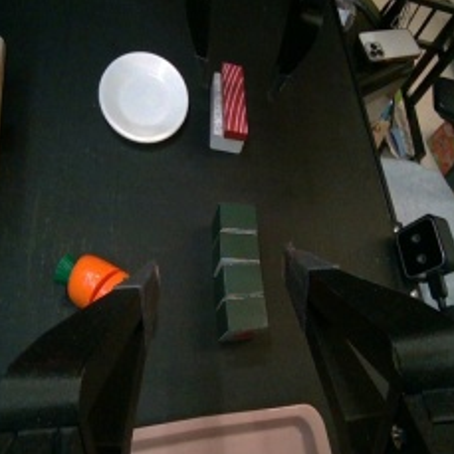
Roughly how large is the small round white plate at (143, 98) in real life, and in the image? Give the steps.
True size ≈ 9.5 cm
Edge pixels: (100, 97), (187, 97)
Size in the image = 187 − 100 = 87 px
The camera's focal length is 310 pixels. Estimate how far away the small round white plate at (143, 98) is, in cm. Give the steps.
Depth = focal length × true size / size in the image = 310 × 9.5 / 87 = 33.9 cm
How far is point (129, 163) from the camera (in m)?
0.326
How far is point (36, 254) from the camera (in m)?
0.278
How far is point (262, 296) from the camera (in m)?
0.267
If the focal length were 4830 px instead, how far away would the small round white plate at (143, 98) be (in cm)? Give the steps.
Depth = focal length × true size / size in the image = 4830 × 9.5 / 87 = 527.4 cm
